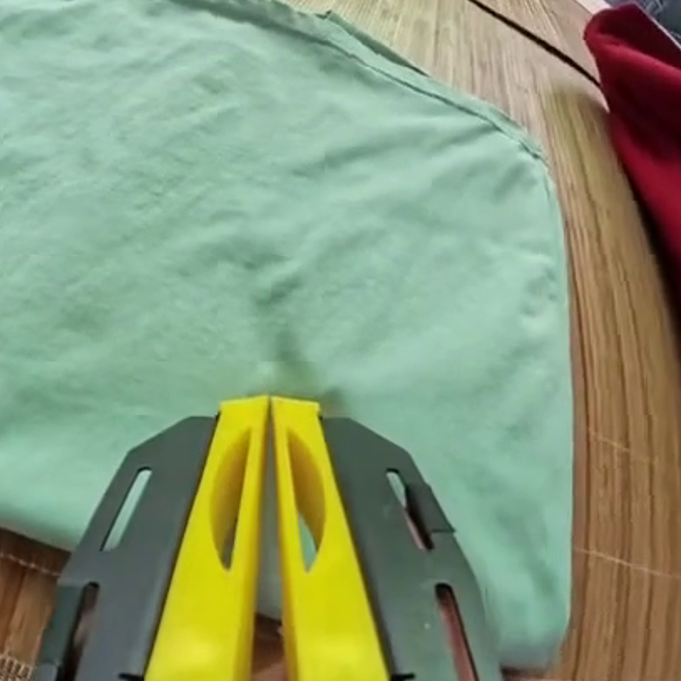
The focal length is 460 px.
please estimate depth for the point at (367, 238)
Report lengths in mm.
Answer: Around 284 mm.
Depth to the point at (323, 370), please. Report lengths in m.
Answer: 0.229 m, roughly.
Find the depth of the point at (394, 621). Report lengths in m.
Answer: Close to 0.063 m.
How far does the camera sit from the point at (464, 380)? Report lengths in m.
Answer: It's roughly 0.257 m from the lens.
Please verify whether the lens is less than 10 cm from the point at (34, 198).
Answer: no
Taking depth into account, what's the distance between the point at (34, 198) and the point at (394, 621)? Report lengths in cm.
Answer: My estimate is 26.1 cm.
